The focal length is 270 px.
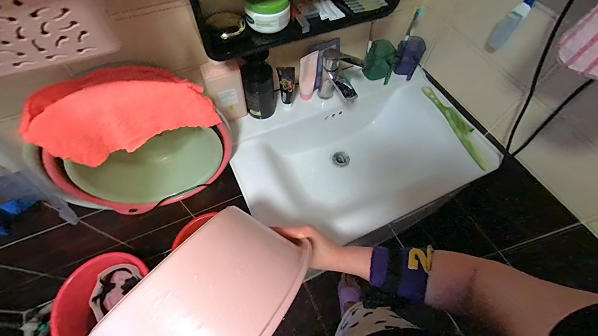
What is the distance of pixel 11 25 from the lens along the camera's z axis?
0.920ft

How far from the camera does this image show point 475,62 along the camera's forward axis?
0.732 m

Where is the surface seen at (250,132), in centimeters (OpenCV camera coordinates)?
(-13.8, -10.1, 77.7)

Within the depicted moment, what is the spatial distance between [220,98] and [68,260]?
40.92 inches

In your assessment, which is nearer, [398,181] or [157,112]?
[157,112]

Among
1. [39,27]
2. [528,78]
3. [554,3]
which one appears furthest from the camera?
[528,78]

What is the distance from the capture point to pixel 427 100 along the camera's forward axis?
85.8 cm

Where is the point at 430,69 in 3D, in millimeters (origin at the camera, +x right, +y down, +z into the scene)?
(424, -316, 880)

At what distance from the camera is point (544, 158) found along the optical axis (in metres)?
0.660

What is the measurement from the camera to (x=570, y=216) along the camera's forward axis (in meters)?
0.662

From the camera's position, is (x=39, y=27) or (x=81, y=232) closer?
(x=39, y=27)

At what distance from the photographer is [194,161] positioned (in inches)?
31.08

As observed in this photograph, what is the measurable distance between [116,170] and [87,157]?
0.119 meters

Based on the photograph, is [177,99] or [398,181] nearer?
[177,99]

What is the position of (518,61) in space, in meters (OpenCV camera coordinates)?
(0.501, -0.242, 0.623)

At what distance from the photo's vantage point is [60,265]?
1.119 m

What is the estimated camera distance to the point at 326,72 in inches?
29.73

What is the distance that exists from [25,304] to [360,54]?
1674 mm

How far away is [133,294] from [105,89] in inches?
13.32

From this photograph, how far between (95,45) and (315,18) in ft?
1.403

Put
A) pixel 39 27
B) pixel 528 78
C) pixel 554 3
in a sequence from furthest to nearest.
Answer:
pixel 528 78 → pixel 554 3 → pixel 39 27

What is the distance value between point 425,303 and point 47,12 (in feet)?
1.986

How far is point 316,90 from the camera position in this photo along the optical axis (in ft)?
2.730
